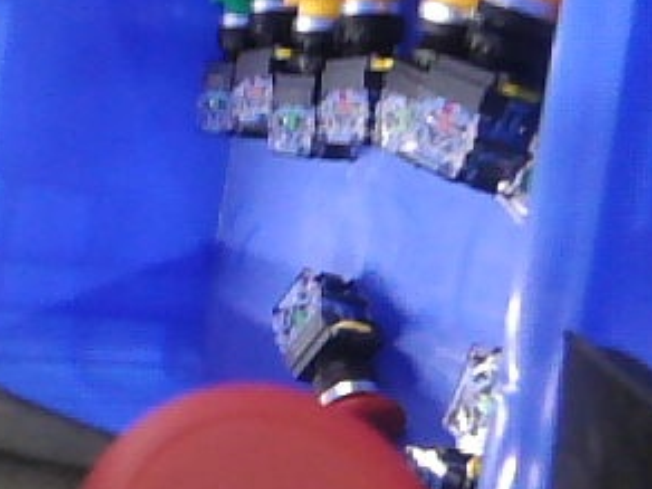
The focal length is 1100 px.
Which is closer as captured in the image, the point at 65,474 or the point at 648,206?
the point at 65,474

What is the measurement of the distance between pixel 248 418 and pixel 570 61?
11.1 cm

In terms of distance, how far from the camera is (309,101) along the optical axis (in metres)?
0.49

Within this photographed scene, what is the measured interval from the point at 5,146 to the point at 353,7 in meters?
0.20

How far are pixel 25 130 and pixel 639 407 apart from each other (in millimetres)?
491

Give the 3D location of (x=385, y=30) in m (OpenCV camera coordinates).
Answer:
(0.025, -0.090, 0.462)

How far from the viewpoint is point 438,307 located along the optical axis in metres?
0.46

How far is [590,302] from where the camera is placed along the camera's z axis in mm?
193

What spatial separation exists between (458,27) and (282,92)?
115 millimetres

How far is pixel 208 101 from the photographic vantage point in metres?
0.58

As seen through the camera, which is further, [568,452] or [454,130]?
[454,130]

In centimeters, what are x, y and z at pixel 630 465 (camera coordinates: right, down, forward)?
(2.7, 1.9, 10.6)

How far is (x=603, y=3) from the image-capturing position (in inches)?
7.65

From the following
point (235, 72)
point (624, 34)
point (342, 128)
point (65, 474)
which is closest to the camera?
point (65, 474)

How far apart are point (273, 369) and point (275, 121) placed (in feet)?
0.41

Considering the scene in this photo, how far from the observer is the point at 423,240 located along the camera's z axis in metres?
0.48

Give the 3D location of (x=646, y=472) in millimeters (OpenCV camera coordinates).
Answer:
(27, 19, 103)

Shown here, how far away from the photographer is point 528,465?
0.644ft

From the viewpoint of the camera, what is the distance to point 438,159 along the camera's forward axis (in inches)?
16.47

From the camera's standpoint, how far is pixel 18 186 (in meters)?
0.56

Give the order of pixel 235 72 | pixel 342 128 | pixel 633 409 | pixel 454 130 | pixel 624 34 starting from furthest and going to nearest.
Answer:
1. pixel 235 72
2. pixel 342 128
3. pixel 454 130
4. pixel 624 34
5. pixel 633 409

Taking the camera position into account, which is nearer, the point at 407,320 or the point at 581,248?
the point at 581,248

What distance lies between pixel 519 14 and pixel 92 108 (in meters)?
0.26
